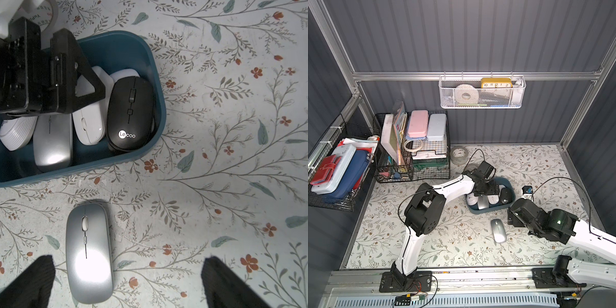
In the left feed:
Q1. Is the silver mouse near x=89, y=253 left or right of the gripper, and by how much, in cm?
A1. It's 5.1 cm left.

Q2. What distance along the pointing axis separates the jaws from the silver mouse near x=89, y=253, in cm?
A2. About 9.0 cm.

